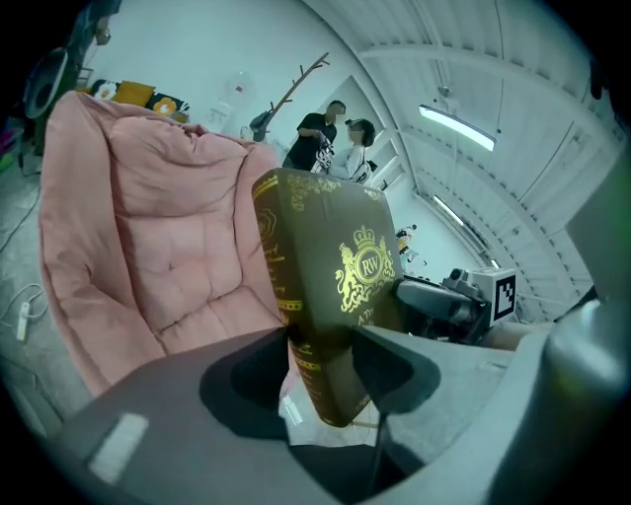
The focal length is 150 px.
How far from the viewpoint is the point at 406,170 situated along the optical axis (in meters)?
3.814

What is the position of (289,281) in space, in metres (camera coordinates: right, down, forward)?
(-0.016, 0.018, 0.089)

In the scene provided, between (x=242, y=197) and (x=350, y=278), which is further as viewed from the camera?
(x=242, y=197)

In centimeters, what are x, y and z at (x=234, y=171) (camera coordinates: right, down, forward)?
(-25.7, -26.0, 40.8)

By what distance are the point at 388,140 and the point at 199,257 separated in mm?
4187

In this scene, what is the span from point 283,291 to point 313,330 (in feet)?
0.103

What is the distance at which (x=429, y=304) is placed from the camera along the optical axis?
12.9cm

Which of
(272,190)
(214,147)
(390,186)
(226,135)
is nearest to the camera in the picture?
(272,190)

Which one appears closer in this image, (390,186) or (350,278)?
(350,278)

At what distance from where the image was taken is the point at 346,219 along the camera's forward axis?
108mm

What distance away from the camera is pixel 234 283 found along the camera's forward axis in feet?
1.627

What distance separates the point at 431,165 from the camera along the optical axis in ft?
9.608

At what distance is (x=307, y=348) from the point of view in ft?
0.291

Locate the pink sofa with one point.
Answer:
(159, 238)

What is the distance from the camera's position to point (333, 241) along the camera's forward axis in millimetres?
101

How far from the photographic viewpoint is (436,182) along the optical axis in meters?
3.302

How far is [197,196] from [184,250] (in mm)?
154

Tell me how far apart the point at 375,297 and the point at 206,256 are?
500mm
